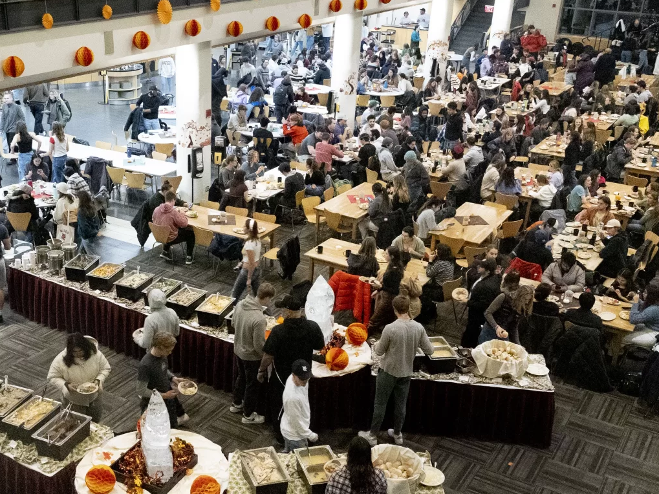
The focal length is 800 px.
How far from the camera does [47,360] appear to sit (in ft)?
26.4

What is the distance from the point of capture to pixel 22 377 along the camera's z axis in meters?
7.65

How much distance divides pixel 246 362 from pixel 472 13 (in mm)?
25015

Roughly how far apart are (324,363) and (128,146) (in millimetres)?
7432

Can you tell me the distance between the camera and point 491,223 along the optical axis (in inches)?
420

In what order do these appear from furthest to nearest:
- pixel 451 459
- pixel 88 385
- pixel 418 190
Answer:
pixel 418 190 → pixel 451 459 → pixel 88 385

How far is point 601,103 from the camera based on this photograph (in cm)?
1775

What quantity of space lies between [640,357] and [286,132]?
8061 mm

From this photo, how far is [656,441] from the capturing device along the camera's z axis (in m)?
7.60

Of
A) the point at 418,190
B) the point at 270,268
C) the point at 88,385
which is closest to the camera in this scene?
the point at 88,385

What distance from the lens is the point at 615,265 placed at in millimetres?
9312

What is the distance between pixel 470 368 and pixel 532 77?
14.5 m

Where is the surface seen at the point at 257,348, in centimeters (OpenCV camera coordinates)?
(-62, 88, 679)

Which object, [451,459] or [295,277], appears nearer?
[451,459]

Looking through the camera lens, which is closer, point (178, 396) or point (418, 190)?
point (178, 396)

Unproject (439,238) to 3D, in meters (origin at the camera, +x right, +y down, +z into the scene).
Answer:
(1.36, -0.10, 10.26)

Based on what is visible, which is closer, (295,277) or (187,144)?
(295,277)

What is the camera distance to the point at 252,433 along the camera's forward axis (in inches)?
280

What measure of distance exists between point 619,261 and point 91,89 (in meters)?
16.2

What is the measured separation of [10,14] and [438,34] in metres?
15.3

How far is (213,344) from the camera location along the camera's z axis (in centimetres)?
750

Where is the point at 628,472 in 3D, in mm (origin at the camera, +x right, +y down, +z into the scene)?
(2585, 1978, 7123)

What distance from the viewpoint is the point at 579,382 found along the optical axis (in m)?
8.40
